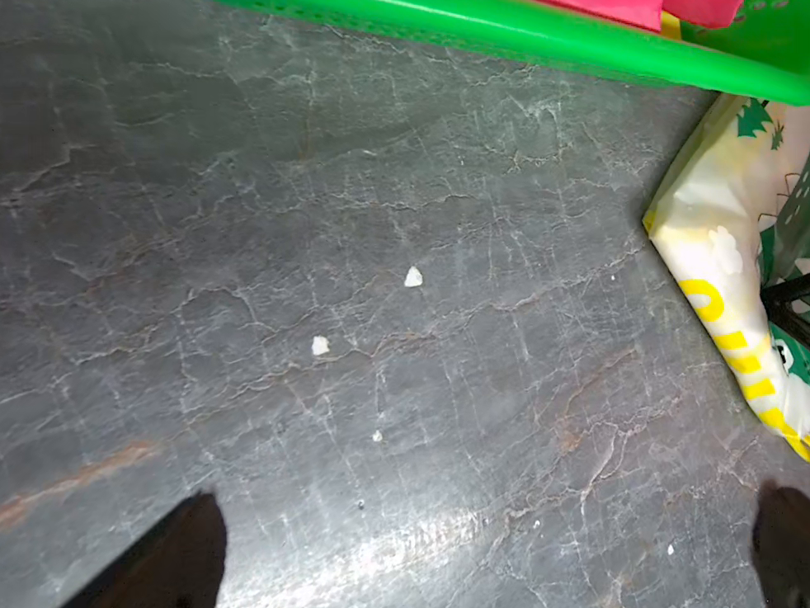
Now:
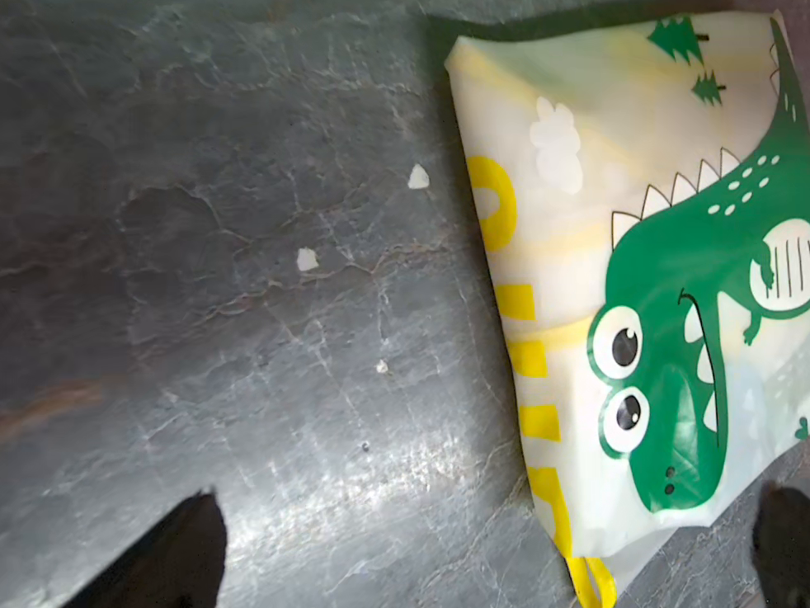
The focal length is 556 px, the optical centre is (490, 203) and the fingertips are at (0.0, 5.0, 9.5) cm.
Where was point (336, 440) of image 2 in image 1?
[336, 497]
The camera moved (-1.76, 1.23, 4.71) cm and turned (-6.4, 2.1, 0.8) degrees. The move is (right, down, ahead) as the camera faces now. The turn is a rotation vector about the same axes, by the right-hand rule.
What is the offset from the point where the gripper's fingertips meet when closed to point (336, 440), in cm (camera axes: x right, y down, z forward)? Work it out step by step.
Match in image 1: (336, 497)
Lens distortion: small, but non-square pixels can throw off triangulation
Depth by eye ≈ 18.2 cm
Right of the camera ≈ -5.1 cm
Down from the camera ≈ 7.2 cm
Offset = (right, down, depth) - fingertips = (-5.1, 7.2, 18.2) - (0.0, 5.0, 9.5) = (-5.1, 2.2, 8.7) cm
Between the fingers? no
